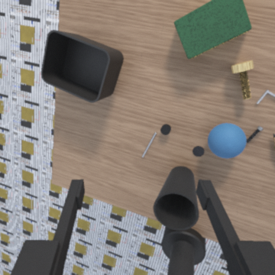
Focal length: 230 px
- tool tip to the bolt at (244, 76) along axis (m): 0.224
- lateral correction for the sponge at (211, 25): right
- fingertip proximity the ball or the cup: ball
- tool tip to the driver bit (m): 0.287
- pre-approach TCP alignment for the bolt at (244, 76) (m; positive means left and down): -0.166, -0.012
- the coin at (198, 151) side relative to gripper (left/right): right
